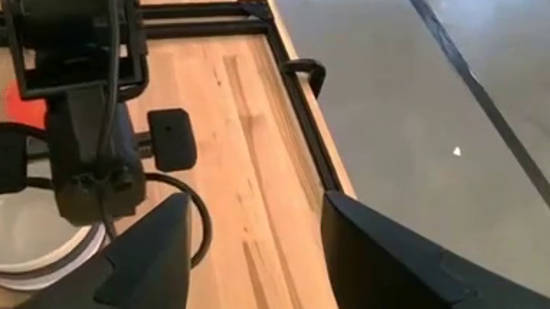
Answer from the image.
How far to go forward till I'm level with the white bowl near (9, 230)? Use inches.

Estimated 13 inches.

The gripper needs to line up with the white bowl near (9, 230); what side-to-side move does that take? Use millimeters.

226 millimeters left, approximately.

